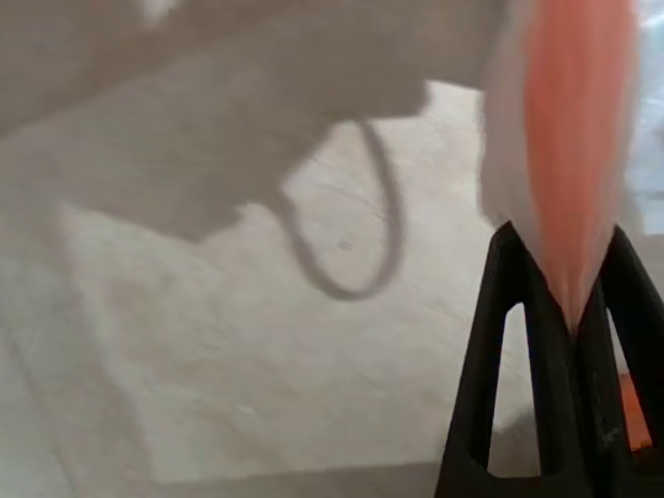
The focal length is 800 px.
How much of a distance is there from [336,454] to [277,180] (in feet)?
0.676

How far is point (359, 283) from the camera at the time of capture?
1.697 feet

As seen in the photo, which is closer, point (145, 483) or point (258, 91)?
point (258, 91)

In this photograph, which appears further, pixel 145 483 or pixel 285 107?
pixel 145 483

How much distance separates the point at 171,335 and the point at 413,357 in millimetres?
154

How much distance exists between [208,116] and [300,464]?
254 millimetres

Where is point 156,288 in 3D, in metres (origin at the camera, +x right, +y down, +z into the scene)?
(-0.104, 0.024, 0.525)

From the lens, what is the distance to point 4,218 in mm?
511

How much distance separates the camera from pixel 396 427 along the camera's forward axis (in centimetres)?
55.9

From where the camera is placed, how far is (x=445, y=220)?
1.606ft

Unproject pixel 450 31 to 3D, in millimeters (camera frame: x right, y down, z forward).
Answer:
(64, -117, 435)

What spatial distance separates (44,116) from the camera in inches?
18.91

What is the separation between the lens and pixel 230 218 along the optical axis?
500 millimetres

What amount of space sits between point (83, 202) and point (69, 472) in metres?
0.208

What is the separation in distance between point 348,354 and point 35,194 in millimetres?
207

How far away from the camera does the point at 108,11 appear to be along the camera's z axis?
0.451m

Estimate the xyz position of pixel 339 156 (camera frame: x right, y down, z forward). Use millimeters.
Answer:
(6, -53, 477)

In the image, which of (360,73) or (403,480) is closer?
(360,73)

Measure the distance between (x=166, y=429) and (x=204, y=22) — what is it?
276mm

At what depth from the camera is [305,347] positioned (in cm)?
54.0

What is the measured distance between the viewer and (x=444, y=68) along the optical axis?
1.458 ft
